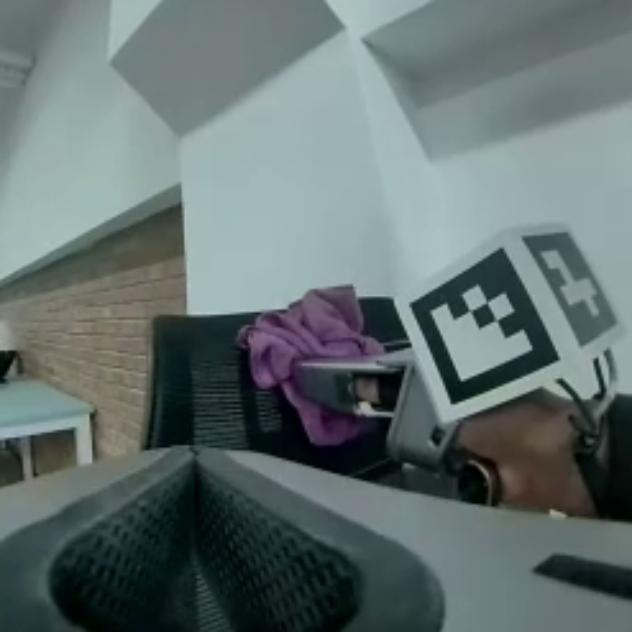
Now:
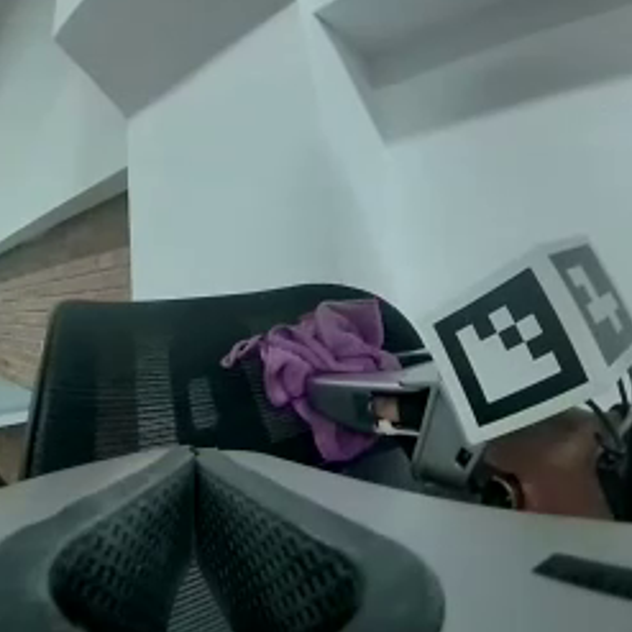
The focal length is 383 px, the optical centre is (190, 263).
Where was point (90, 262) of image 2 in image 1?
[140, 273]
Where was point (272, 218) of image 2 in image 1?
[326, 236]
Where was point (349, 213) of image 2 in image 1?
[399, 232]
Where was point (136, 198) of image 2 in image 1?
[189, 214]
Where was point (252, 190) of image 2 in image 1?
[305, 209]
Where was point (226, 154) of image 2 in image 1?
[280, 175]
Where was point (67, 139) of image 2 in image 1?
[116, 156]
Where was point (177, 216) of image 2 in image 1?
[232, 232]
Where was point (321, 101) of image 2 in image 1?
[371, 125]
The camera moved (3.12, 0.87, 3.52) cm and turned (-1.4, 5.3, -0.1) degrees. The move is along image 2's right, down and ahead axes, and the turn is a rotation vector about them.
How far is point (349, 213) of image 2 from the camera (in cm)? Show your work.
Match in image 1: (399, 232)
Lens distortion: too large to triangulate
Estimated depth ≈ 42.1 cm
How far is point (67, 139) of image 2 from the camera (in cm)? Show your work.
Match in image 1: (116, 156)
Lens distortion: too large to triangulate
Estimated depth ≈ 108.1 cm
